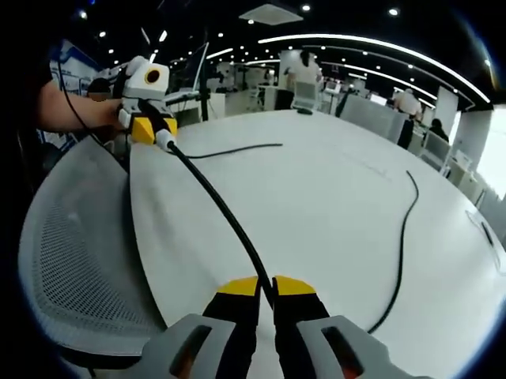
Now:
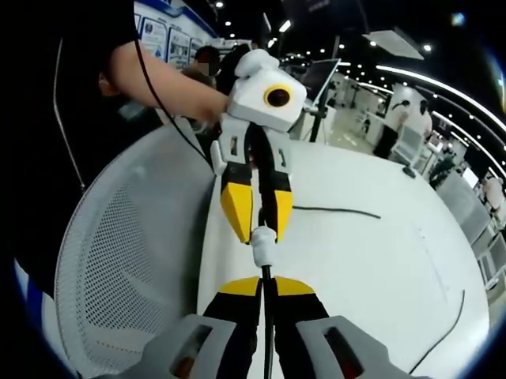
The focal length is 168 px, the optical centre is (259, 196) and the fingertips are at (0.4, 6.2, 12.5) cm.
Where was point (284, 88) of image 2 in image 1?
[155, 69]
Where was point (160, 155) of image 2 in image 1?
[81, 163]
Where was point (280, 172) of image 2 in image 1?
[164, 113]
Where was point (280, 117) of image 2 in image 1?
[157, 89]
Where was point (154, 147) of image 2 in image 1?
[76, 156]
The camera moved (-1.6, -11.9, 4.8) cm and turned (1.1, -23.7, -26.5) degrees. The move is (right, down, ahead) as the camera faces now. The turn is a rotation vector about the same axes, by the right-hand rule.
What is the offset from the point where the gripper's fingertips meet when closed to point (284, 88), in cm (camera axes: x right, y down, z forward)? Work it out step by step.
In image 1: (155, 69)
Lens distortion: too large to triangulate
Depth by eye ≈ 14.1 cm
Right of the camera ≈ 2.5 cm
Down from the camera ≈ -10.8 cm
Offset = (right, down, depth) - fingertips = (2.5, -10.8, 14.1) - (0.4, 6.2, 12.5) = (2.1, -17.0, 1.6) cm
If I closed now, would that point be between the fingertips? no
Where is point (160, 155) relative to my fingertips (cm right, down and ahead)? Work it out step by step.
In image 1: (81, 163)
Lens distortion: too large to triangulate
Depth by eye ≈ 25.2 cm
Right of the camera ≈ -17.5 cm
Down from the camera ≈ -7.2 cm
Offset = (right, down, depth) - fingertips = (-17.5, -7.2, 25.2) - (0.4, 6.2, 12.5) = (-17.9, -13.4, 12.7) cm
If I closed now, would that point be between the fingertips? no
